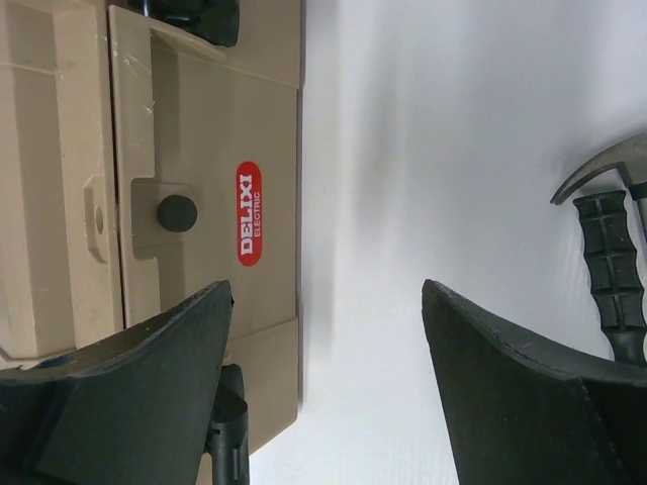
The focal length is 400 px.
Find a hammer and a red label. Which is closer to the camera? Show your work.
Hammer: pixel (607, 243), depth ≈ 20.1 cm
Red label: pixel (248, 214), depth ≈ 29.1 cm
Depths: 20.1 < 29.1
Closer to the camera: hammer
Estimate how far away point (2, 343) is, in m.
0.205
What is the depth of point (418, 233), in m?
0.279
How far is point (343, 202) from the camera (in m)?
0.318
